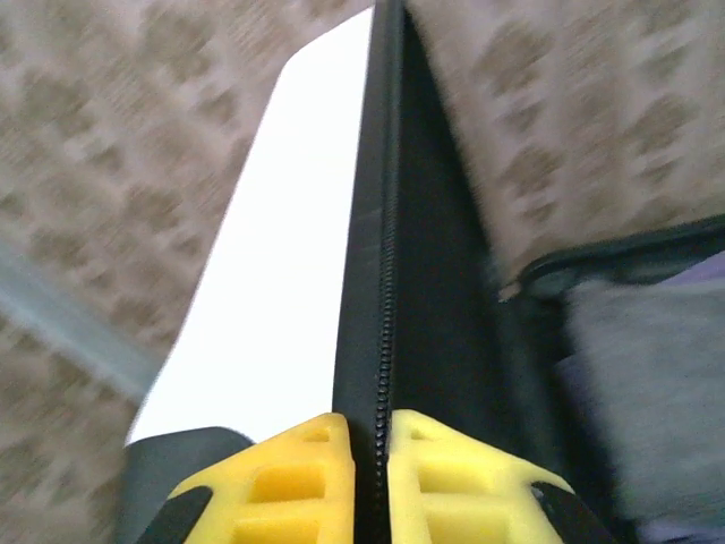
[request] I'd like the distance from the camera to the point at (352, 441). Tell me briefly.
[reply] About 9 centimetres.
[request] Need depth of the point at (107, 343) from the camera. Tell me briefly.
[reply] Looks like 65 centimetres.
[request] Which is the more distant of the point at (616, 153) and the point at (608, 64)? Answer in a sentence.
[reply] The farther one is the point at (616, 153).
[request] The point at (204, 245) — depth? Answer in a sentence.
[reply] It's about 56 centimetres away.
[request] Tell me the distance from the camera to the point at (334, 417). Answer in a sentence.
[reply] The point at (334, 417) sits about 9 centimetres away.
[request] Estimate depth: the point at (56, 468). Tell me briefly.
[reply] 55 centimetres or so.
